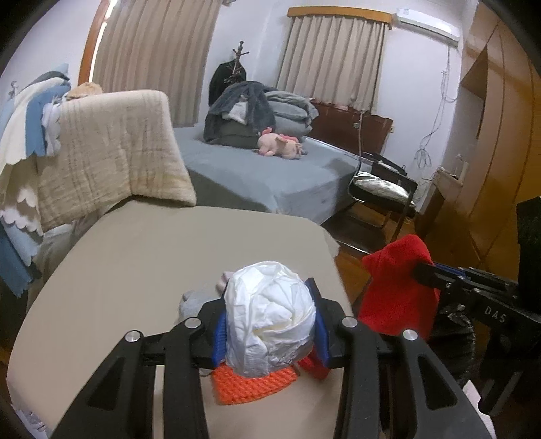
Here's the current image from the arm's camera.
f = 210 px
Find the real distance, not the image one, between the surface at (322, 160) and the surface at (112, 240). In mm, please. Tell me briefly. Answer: 1503 mm or so.
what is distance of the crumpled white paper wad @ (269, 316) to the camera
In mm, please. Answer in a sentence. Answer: Its depth is about 80 mm.
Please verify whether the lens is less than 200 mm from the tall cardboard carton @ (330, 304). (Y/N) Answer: No tall cardboard carton in view, so I can't say.
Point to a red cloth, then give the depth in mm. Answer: (399, 287), 171 mm
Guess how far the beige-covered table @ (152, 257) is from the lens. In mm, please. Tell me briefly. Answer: 343 mm or so.
